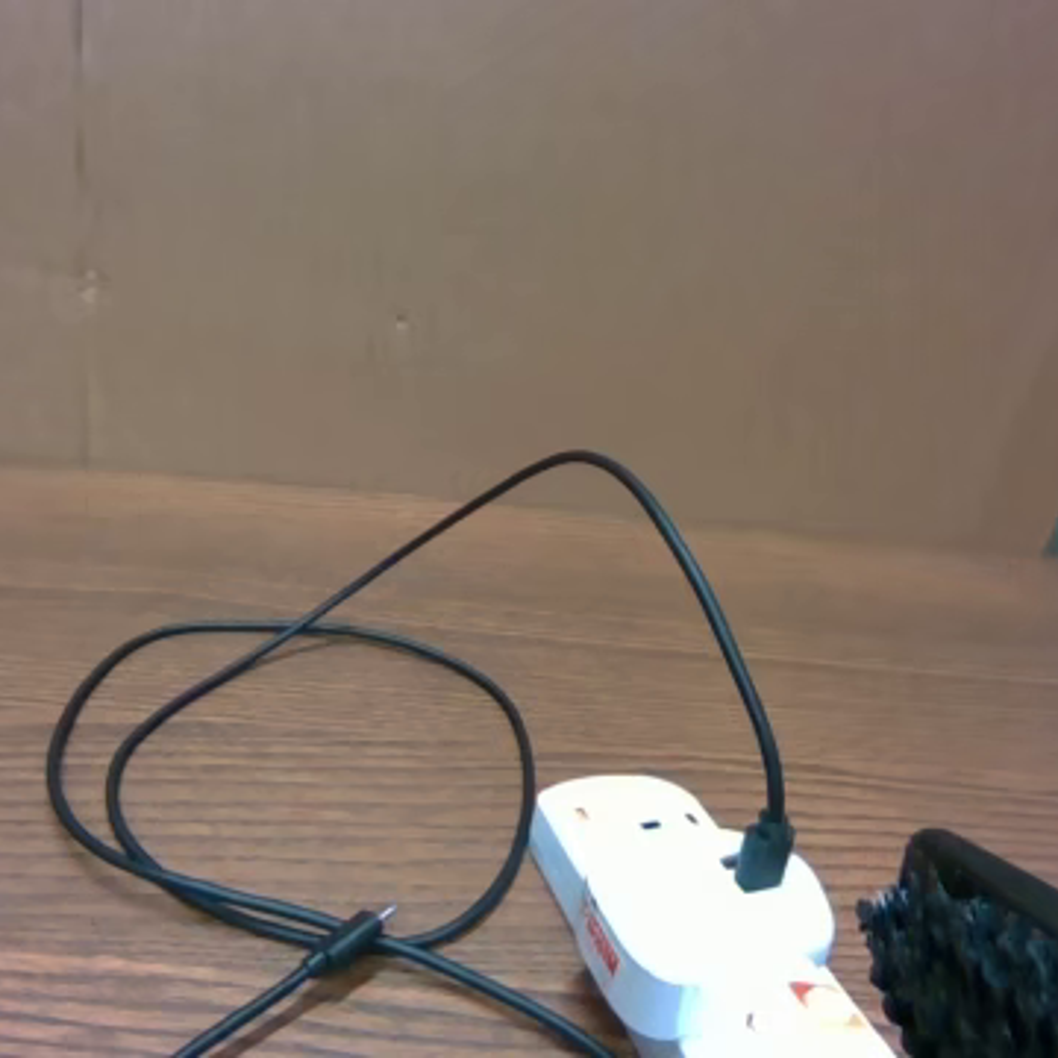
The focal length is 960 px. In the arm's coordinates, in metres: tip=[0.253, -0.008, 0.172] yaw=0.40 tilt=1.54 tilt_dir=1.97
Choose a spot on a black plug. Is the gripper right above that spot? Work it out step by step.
Black plug: pixel (768, 836)
Going straight down, the gripper lands: below the image
Error right in the image ≈ 0.106 m
Error up in the image ≈ 0.132 m
Image right, in the arm's axes = (cos(yaw), sin(yaw)) = (cos(0.40), sin(0.40)) = (0.921, 0.389)
Image up, in the arm's axes = (-sin(yaw), cos(yaw)) = (-0.389, 0.921)
Move = error right × image right + error up × image up = 0.106 × (0.921, 0.389) + 0.132 × (-0.389, 0.921) = (0.046, 0.163) m
Target = tip + move = (0.253, -0.008) + (0.046, 0.163) = (0.299, 0.155) m
Distance to move = √(0.046² + 0.163²) = 0.169 m
Lined up (within 0.02 m)? 0.169 ≥ 0.02, so no
